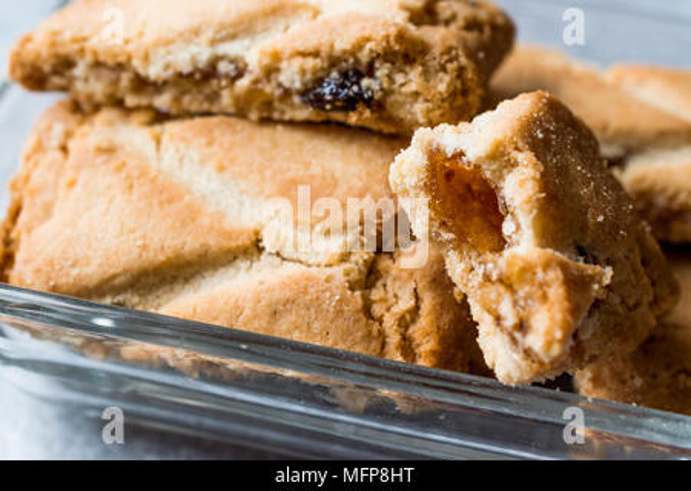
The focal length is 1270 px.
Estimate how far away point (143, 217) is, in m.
0.229
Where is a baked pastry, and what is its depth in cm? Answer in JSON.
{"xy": [538, 237], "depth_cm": 20.1}
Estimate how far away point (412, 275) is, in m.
0.225
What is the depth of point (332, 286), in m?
0.223
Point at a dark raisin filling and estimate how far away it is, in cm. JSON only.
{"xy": [340, 92], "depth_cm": 23.2}
